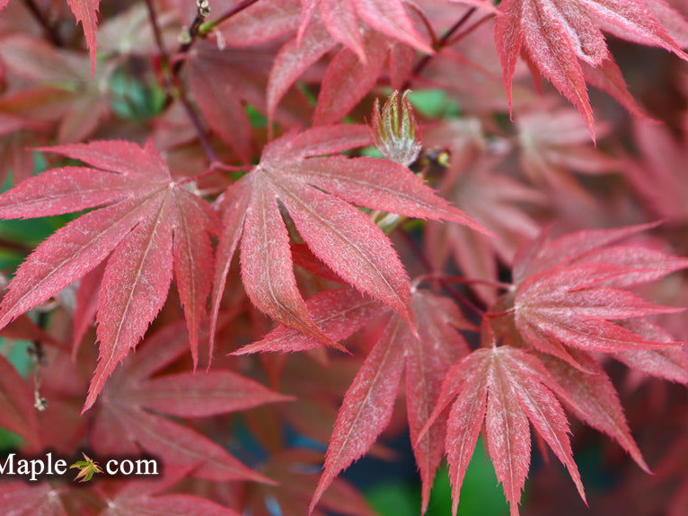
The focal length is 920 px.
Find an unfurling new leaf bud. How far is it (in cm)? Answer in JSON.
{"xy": [396, 129], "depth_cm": 21.5}
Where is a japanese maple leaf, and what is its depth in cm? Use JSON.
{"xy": [104, 231], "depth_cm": 21.3}
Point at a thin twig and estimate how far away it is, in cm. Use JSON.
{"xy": [452, 32], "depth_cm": 24.5}
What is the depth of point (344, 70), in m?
0.23
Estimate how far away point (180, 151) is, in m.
0.27
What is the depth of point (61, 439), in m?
0.26
